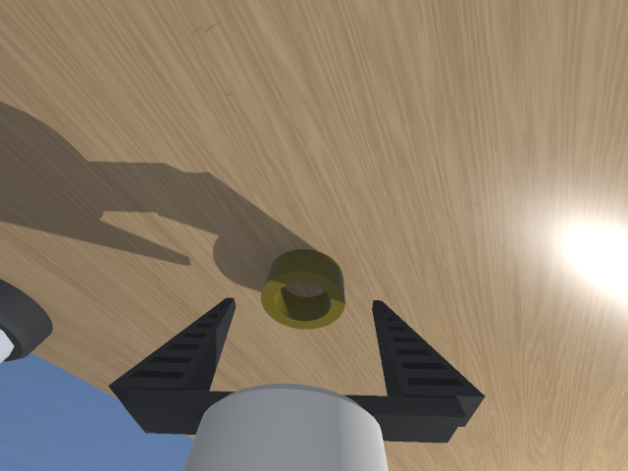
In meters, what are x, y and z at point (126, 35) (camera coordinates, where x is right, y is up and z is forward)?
(-0.070, 0.074, 0.090)

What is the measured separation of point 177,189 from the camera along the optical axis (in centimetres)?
12.3

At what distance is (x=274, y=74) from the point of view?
0.094 m

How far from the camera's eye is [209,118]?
0.104 meters

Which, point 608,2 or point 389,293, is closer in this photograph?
point 608,2

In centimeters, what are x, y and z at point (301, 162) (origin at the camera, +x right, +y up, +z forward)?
(-0.6, 3.4, 11.2)

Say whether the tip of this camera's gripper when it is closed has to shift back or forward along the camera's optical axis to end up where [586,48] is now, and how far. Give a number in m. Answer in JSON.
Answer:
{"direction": "back", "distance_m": 0.054}

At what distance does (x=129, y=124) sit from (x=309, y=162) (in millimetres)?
81

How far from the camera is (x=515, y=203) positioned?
0.387 ft

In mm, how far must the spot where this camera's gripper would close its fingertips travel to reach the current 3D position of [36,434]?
524

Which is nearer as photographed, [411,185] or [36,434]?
[411,185]

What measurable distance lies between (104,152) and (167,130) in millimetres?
36

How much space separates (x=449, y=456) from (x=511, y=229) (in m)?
0.349

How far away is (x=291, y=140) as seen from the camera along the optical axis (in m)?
0.107

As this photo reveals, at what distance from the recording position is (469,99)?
0.095 meters

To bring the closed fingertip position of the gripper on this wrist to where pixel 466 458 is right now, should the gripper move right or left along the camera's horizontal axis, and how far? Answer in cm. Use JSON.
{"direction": "right", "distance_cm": 20.2}

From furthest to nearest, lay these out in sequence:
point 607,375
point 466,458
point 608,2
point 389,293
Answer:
point 466,458 > point 607,375 > point 389,293 > point 608,2

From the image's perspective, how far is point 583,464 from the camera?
302 millimetres

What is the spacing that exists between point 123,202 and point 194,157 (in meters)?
0.052

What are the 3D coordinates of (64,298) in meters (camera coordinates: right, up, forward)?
(-0.181, -0.046, 0.176)

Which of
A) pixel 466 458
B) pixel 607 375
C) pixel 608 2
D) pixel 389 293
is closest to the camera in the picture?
pixel 608 2

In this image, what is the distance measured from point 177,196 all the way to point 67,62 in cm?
6.3

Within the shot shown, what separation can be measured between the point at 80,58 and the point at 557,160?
7.91 inches

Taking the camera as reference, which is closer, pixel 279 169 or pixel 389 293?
pixel 279 169

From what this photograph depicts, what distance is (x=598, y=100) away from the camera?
9.3 centimetres

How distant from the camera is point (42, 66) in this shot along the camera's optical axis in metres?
0.097

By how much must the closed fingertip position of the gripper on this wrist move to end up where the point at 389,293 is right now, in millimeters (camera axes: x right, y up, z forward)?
(54, 1, 17)
